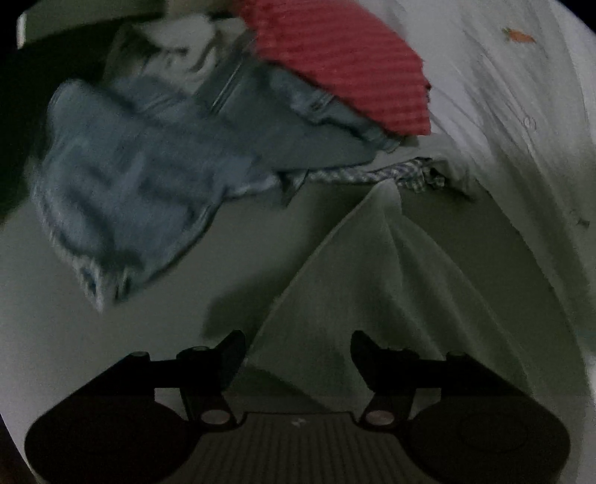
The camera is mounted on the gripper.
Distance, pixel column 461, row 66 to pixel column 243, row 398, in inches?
Approx. 25.2 in
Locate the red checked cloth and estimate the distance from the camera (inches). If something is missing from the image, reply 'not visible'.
column 346, row 67, 8.9 in
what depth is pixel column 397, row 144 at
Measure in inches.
Approx. 11.4 in
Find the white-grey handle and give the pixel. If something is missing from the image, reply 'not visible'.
not visible
